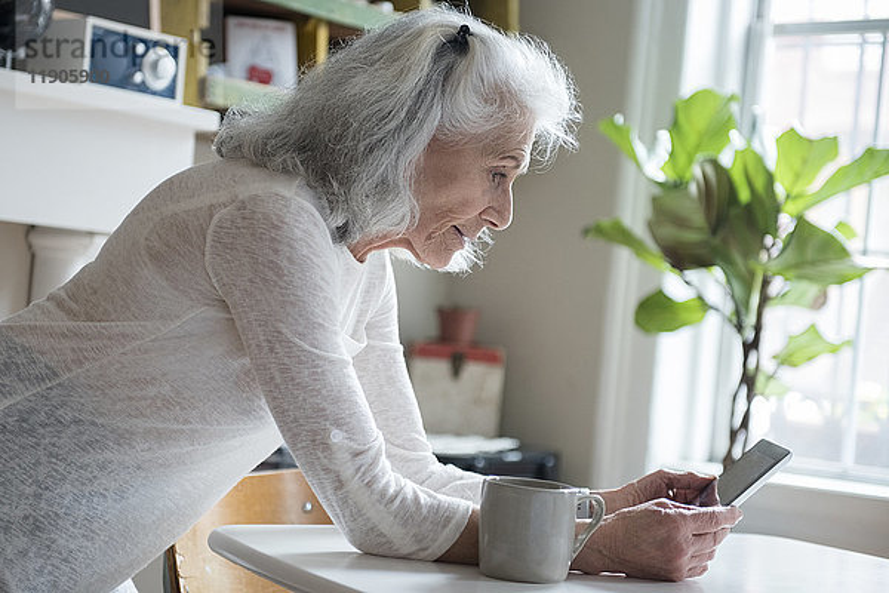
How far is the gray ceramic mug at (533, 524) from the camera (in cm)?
102.8
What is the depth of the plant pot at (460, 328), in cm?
303.3
